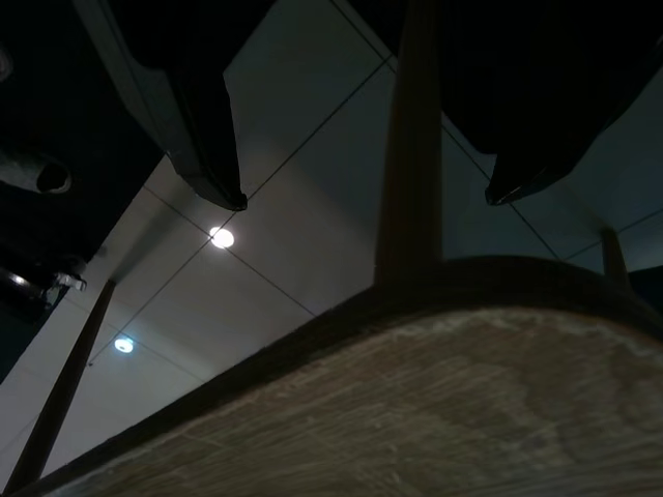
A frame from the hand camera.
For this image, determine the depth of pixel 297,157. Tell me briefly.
Pixel 297,157 is at a depth of 0.857 m.
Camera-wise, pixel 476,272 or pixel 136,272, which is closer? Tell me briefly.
Of pixel 476,272 and pixel 136,272, the camera is closer to pixel 476,272.
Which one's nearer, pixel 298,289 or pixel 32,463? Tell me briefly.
In the comparison between pixel 298,289 and pixel 32,463, the closer to the camera is pixel 32,463.
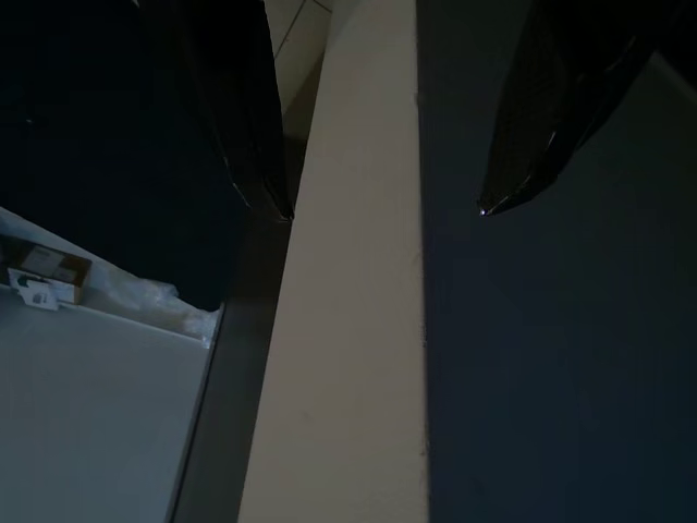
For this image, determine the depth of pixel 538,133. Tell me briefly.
Pixel 538,133 is at a depth of 0.081 m.
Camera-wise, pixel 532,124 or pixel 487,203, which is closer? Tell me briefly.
Of pixel 532,124 and pixel 487,203, the camera is closer to pixel 532,124.
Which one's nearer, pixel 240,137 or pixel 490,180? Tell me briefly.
In the comparison between pixel 240,137 and pixel 490,180, the closer to the camera is pixel 240,137.
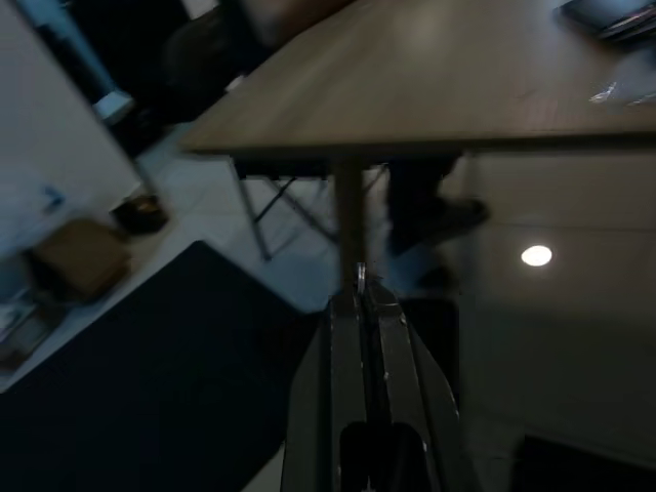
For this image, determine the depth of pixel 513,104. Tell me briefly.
Pixel 513,104 is at a depth of 0.290 m.
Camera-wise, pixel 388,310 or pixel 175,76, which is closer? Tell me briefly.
Of pixel 388,310 and pixel 175,76, the camera is closer to pixel 388,310.
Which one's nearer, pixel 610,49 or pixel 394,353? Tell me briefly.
In the comparison between pixel 610,49 and pixel 394,353, the closer to the camera is pixel 394,353.
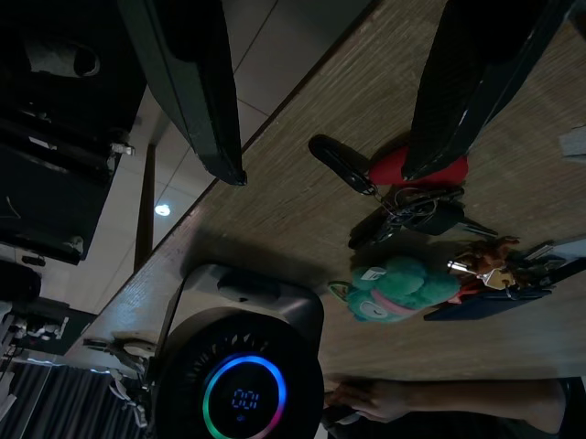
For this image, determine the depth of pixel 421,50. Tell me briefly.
Pixel 421,50 is at a depth of 0.149 m.
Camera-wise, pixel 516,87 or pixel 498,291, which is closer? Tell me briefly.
Of pixel 516,87 and pixel 498,291, the camera is closer to pixel 516,87.
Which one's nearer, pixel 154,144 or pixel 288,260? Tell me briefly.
In the comparison between pixel 154,144 and pixel 288,260, the closer to the camera is pixel 288,260.
